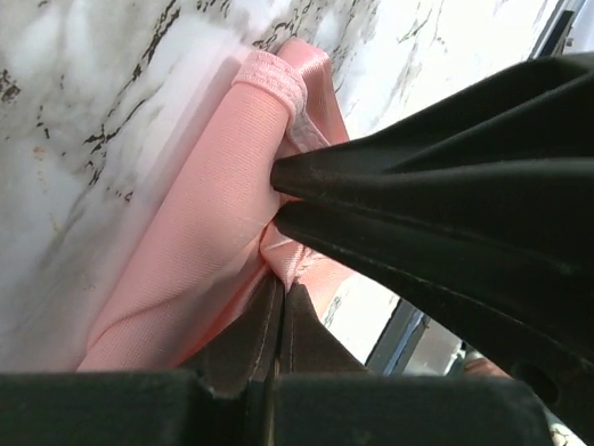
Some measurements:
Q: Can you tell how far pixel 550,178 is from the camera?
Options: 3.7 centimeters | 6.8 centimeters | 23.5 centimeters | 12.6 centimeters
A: 6.8 centimeters
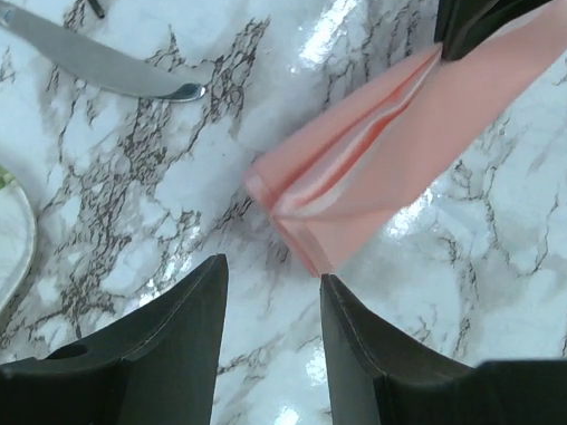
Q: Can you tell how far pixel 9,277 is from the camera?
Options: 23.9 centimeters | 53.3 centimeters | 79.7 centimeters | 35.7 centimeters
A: 23.9 centimeters
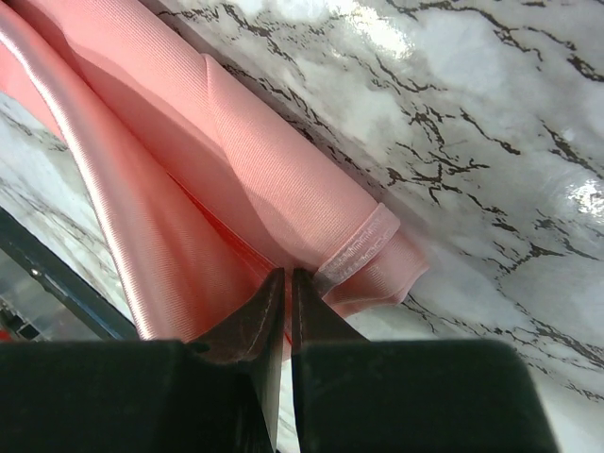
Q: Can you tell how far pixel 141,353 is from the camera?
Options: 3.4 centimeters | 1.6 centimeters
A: 3.4 centimeters
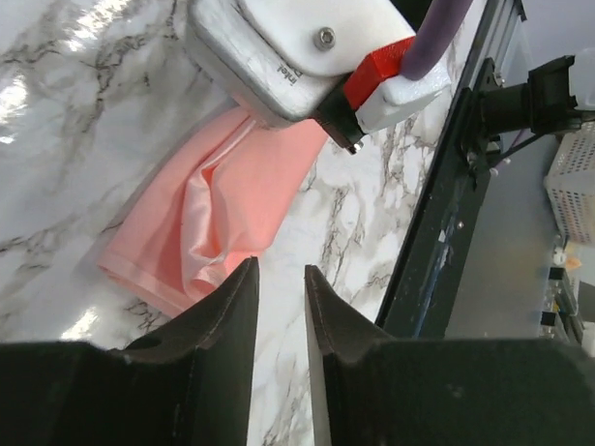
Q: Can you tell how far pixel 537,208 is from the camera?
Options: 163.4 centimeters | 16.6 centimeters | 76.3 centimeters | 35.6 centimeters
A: 76.3 centimeters
